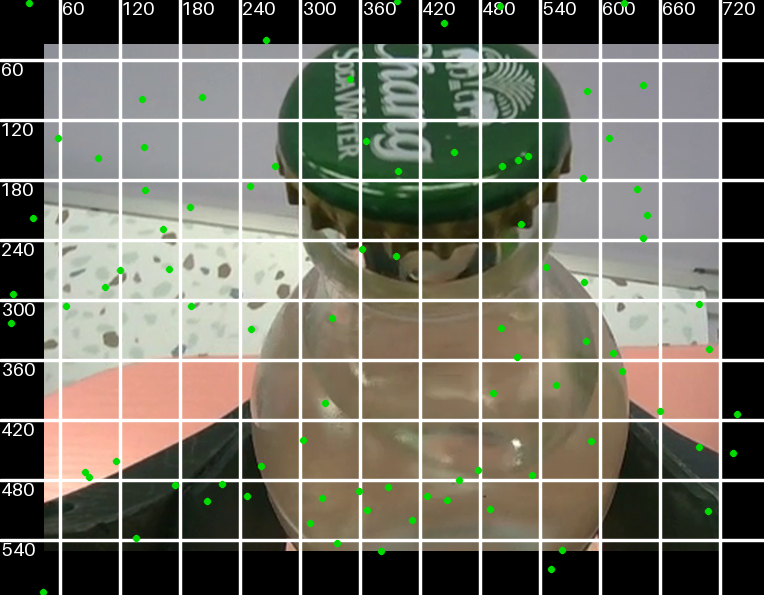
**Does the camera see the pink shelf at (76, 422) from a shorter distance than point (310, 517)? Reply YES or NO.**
NO

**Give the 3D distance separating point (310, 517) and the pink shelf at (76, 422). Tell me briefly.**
It comes to 6.8 inches.

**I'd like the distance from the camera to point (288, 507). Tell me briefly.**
Roughly 3.8 inches from the viewpoint.

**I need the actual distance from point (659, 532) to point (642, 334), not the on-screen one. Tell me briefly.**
I get 23.0 inches.

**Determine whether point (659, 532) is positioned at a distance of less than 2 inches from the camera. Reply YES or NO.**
NO

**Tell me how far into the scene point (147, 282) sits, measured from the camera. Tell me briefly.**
Roughly 27.0 inches from the viewpoint.

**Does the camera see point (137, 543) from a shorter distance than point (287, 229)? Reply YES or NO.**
YES

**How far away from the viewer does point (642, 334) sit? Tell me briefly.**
Roughly 24.6 inches from the viewpoint.

